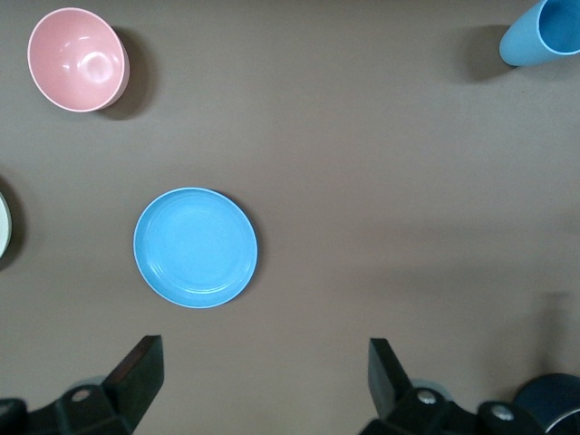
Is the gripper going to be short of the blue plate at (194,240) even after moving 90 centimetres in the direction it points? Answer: No.
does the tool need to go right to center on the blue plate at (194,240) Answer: No.
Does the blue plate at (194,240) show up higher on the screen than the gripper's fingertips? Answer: Yes.
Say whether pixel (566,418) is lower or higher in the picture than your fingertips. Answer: Lower.
